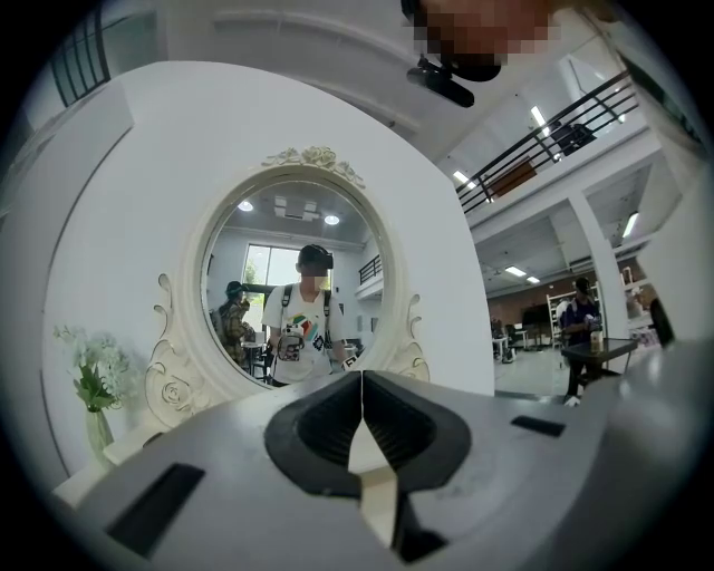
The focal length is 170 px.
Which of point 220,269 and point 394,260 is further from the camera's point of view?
point 394,260

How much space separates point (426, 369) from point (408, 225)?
462mm

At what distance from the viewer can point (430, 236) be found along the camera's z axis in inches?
23.84

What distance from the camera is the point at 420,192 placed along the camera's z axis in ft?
2.228

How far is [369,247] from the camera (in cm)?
47.9

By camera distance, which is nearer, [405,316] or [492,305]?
[405,316]

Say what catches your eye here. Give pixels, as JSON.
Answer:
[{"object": "oval mirror", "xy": [296, 291]}]

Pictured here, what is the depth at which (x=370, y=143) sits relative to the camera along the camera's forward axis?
0.634 meters

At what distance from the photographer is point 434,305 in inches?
20.09

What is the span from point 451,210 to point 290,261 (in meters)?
0.878

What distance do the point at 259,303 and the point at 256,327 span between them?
5.0cm

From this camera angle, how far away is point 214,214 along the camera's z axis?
290 millimetres

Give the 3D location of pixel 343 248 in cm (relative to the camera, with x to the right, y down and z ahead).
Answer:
(-4.0, -10.3, 44.6)

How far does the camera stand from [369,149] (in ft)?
1.987

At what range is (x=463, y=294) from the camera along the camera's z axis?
0.634 meters

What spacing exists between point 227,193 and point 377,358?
52.0cm

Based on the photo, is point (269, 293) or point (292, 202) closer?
point (269, 293)

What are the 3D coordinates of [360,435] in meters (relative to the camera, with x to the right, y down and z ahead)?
(0.007, 0.324, 0.293)
